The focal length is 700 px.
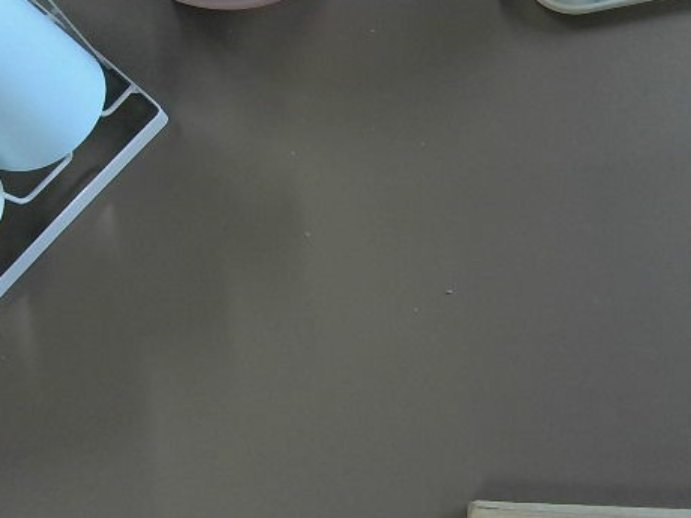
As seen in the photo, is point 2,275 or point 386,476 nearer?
point 386,476

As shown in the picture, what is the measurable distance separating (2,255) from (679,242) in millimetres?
407

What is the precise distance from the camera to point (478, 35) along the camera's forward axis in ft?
1.445

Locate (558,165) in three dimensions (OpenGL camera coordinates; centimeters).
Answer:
(12.8, 5.6, -42.1)

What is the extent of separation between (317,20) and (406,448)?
27.2 centimetres

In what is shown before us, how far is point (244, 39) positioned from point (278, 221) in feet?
0.408

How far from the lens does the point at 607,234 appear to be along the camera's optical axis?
1.347ft

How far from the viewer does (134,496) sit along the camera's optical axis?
40.0cm

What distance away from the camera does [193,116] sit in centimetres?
44.3

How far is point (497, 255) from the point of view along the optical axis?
1.354 feet

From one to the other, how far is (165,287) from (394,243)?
14.0cm

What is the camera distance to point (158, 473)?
402 millimetres

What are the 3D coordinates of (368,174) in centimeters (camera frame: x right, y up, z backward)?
(1.4, 5.2, -42.8)

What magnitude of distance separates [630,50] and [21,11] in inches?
13.54

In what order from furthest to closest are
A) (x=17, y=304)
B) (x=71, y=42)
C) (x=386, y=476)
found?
(x=17, y=304), (x=386, y=476), (x=71, y=42)

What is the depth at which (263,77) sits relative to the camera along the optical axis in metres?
0.445

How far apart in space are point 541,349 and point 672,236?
10.3cm

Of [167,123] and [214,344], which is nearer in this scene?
[214,344]

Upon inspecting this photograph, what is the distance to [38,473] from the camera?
1.333 feet

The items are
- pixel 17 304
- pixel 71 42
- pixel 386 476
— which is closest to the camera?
pixel 71 42

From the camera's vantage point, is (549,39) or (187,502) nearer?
(187,502)

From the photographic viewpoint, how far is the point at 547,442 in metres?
0.390

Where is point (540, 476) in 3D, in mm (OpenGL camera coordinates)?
(107, -120, -387)
